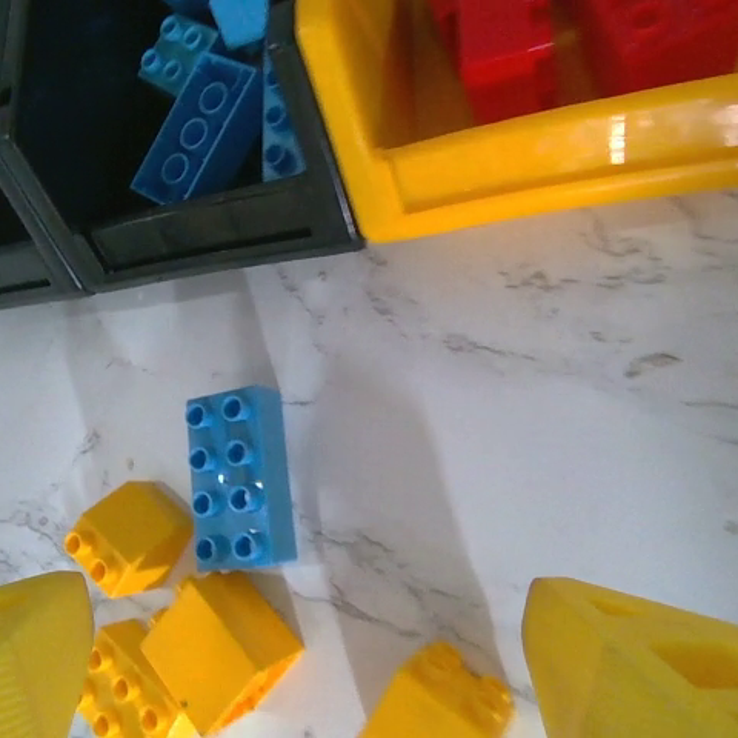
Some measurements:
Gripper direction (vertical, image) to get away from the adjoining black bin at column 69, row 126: down.
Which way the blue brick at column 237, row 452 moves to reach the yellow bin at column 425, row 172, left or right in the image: right.
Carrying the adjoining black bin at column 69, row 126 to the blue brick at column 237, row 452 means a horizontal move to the right in the frame.
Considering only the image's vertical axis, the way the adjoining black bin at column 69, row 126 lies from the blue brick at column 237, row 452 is up.
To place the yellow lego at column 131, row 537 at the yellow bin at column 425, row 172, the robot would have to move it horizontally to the right in the image.
